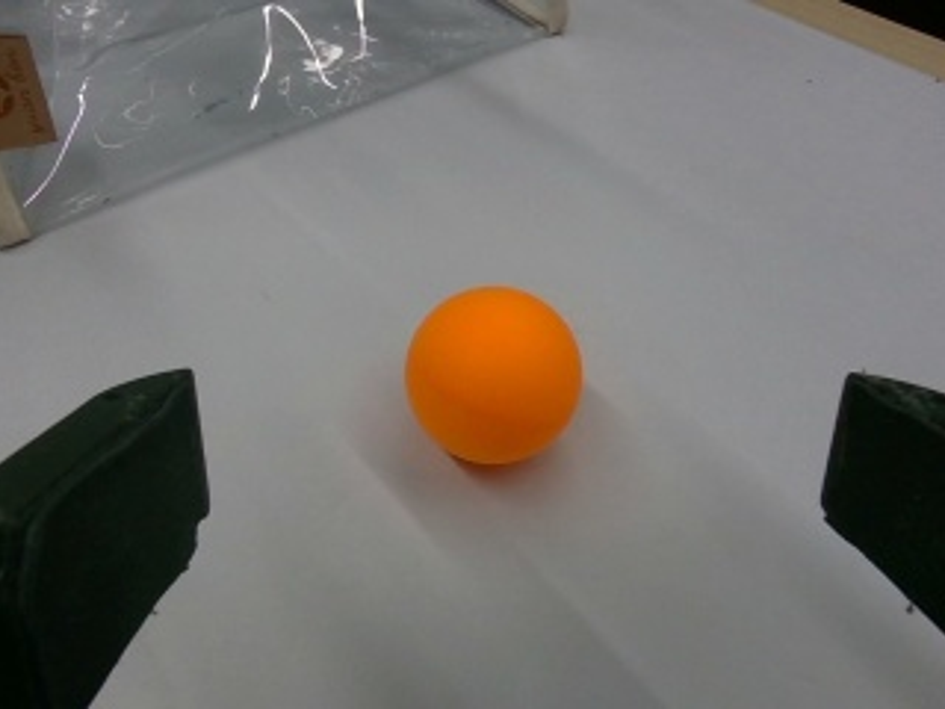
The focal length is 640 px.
Side to side, the width of the orange ball located at [494, 364] is about 1.5 inches.
